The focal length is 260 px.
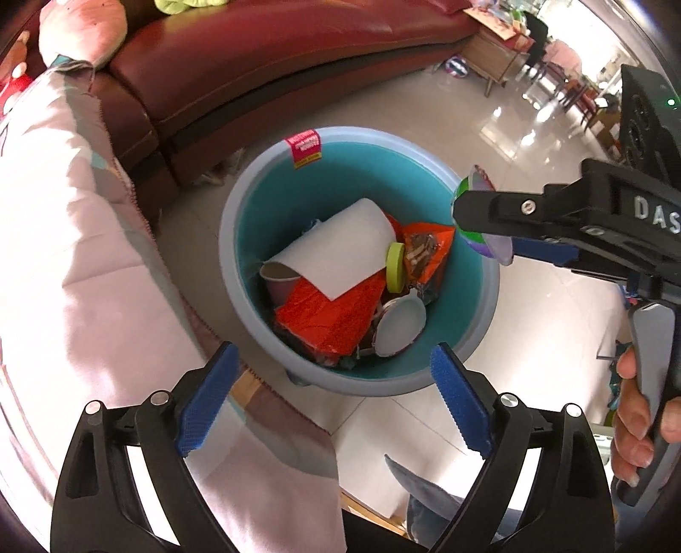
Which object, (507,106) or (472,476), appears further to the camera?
(507,106)

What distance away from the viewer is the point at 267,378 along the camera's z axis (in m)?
0.533

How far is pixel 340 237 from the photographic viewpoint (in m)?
0.251

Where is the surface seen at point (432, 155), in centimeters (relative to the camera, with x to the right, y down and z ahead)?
(9.8, -12.0, 22.6)

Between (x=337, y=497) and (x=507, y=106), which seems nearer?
(x=337, y=497)

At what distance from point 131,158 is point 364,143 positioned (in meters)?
0.373

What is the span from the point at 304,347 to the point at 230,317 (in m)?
0.422

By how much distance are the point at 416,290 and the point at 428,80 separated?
56.96 inches

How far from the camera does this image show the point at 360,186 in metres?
0.285

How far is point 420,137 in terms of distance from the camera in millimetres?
858

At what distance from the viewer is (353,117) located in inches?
32.46

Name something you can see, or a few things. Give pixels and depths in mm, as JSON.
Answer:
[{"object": "red sofa", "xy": [272, 55], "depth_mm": 370}, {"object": "orange wrapper", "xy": [327, 319], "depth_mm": 196}, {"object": "teal trash bin", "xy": [255, 179], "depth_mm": 189}]

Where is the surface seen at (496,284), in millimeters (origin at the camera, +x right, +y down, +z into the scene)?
(140, 7, 193)

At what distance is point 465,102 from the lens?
107.0cm

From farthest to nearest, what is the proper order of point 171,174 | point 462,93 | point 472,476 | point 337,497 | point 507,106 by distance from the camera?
point 507,106 → point 462,93 → point 472,476 → point 171,174 → point 337,497

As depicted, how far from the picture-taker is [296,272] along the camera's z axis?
8.60 inches

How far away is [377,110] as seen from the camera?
867 millimetres

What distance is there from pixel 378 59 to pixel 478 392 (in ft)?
3.025
